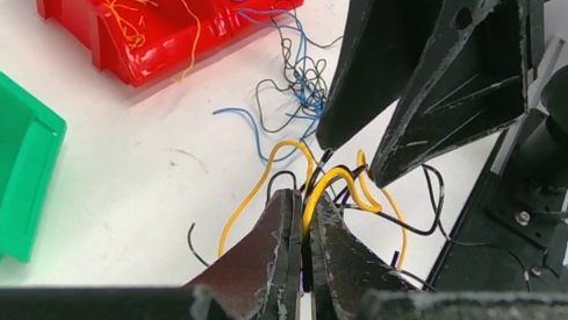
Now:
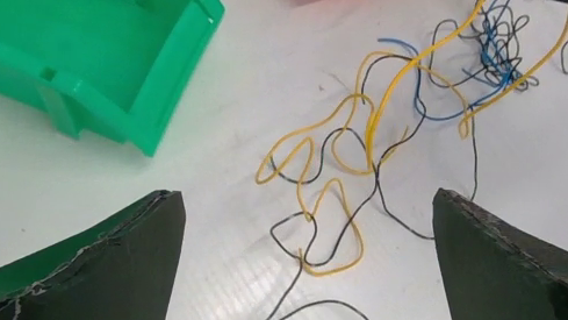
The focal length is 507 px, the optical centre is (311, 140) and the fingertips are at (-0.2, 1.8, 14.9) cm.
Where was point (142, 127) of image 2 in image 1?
[11, 237]
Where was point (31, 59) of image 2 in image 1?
out of view
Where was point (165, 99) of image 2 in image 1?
[28, 208]
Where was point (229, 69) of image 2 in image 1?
[85, 171]
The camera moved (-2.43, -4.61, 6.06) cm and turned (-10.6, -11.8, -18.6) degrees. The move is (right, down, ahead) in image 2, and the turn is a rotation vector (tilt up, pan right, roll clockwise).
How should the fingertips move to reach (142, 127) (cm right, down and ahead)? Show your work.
In image 1: (11, 237)
Lens distortion: small
With the camera's turn undone = (11, 237) rotated by (10.6, 11.8, 18.6) degrees = (138, 64)
Disparity in y = 64 - 127 = -63 px
Pixels from centre = 64 - 140 = -76 px
Depth = (focal length * move down - pixels from centre * move ahead) / disparity = (507 * (-4.61) - (-76) * 6.06) / (-63) = (-2337.27 - (-460.56)) / (-63) = -1876.71 / (-63) = 29.8 cm
Right of the camera = (x - centre x) * depth / focal length = (142 - 311) * 29.8 / 507 = -9.9 cm
Down from the camera = (y - centre y) * depth / focal length = (127 - 140) * 29.8 / 507 = -0.8 cm
From the fingertips = (right, down, depth) - fingertips = (-9.9, -0.8, 29.8) - (-0.2, 1.8, 14.9) = (-9.7, -2.6, 14.9) cm
Between the fingers? no
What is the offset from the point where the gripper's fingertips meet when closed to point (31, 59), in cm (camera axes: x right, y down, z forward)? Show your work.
In image 1: out of view, so can't triangulate
Estimated depth ≈ 25.4 cm
Right of the camera ≈ -14.2 cm
Down from the camera ≈ -4.1 cm
From the fingertips = (right, down, depth) - fingertips = (-14.2, -4.1, 25.4) - (-0.2, 1.8, 14.9) = (-14.0, -5.9, 10.5) cm
Between the fingers? no
